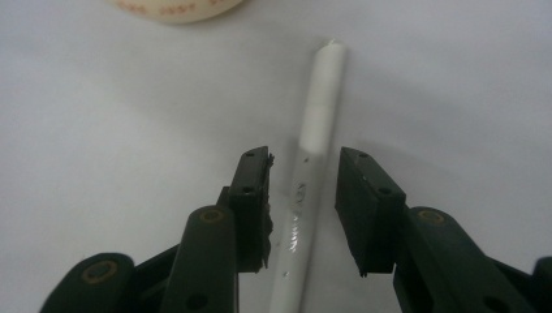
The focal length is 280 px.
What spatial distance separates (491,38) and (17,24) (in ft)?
0.732

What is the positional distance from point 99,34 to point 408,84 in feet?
0.484

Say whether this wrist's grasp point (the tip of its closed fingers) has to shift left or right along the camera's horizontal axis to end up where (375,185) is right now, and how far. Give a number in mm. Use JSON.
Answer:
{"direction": "right", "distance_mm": 18}

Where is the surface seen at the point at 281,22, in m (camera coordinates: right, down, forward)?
(0.003, -0.062, 0.131)

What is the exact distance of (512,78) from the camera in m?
0.125

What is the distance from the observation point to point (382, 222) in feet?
0.240

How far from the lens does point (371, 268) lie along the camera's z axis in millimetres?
79

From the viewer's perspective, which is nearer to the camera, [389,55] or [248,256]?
[248,256]

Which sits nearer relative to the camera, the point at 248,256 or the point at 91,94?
the point at 248,256

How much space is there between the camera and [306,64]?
130mm

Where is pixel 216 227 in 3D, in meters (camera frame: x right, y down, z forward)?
(-0.014, 0.017, 0.066)

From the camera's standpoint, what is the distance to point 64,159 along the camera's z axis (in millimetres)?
136

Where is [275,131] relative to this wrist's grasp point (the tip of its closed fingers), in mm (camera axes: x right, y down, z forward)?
(-9, -18, 18)

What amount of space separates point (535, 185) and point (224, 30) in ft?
0.513

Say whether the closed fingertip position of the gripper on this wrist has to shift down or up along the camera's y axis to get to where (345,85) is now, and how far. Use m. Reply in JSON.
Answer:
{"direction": "up", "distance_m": 0.039}

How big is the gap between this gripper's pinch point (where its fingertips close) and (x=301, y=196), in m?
0.013

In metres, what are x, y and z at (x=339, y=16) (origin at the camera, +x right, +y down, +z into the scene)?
(0.029, -0.064, 0.130)

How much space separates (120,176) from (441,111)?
0.498ft

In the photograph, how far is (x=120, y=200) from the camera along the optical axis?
0.134 meters

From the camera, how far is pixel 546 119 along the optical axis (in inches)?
4.89

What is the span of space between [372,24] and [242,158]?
0.090 metres

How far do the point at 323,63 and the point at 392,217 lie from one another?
0.236 ft

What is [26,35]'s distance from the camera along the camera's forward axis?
137 mm

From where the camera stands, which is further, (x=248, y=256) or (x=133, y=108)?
(x=133, y=108)

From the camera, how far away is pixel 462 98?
0.126 meters
